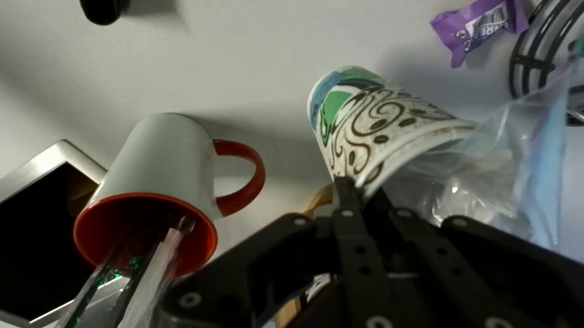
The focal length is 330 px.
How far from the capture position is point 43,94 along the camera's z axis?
10.16 inches

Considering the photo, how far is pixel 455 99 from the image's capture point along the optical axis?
1.036ft

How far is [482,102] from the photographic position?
1.053 feet

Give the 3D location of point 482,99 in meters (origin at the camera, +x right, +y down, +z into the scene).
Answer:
(0.179, -0.063, 0.319)

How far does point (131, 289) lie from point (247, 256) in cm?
16.1

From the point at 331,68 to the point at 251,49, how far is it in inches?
2.66

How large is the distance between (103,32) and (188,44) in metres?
0.057

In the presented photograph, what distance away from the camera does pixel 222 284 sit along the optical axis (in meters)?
0.089

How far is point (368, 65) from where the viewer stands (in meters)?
0.283

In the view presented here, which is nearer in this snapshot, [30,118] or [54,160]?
[30,118]

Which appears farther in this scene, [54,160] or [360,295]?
[54,160]

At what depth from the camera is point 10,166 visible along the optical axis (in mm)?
294

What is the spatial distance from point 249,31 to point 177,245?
6.63 inches

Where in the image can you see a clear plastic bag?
[492,187]

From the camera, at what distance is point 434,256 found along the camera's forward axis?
95 mm

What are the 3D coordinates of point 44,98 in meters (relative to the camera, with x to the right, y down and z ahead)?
(-0.194, -0.052, 0.260)

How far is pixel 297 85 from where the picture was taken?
285 mm

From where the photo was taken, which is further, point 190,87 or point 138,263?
point 190,87
